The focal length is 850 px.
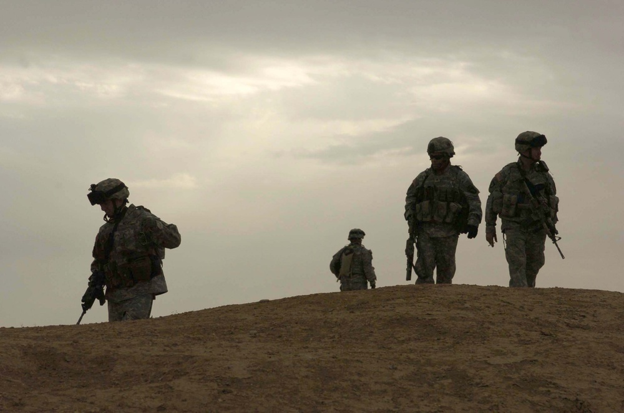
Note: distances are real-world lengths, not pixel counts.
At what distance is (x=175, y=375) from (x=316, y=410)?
4.20 ft

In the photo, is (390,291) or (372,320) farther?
(390,291)

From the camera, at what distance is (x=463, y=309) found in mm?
9125

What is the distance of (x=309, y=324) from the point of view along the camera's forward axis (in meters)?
8.76

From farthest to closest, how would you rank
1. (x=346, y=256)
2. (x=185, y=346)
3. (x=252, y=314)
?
(x=346, y=256) > (x=252, y=314) > (x=185, y=346)

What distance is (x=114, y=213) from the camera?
981 centimetres

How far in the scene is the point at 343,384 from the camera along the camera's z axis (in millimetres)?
6719

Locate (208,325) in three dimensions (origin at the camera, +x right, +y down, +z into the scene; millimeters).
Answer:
(-1084, 1240, 8898)

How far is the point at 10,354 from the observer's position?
745 cm

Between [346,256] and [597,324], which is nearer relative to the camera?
[597,324]

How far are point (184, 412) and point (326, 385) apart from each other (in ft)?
3.83

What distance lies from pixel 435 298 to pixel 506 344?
169cm

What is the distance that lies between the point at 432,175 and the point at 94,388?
246 inches

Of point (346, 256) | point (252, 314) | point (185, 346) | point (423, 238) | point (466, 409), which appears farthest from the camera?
point (346, 256)

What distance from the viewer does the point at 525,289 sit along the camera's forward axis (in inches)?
412

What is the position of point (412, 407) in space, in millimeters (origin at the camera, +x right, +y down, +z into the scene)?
(750, 1502, 6383)

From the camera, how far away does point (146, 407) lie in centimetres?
619

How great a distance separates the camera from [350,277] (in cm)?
1658

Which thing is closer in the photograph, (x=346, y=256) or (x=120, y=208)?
(x=120, y=208)

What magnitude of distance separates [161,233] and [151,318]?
0.99 meters

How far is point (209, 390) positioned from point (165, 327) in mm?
2446

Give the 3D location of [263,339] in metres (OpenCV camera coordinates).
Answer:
(-0.47, 1.28, 8.23)

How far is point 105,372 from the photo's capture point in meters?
7.13
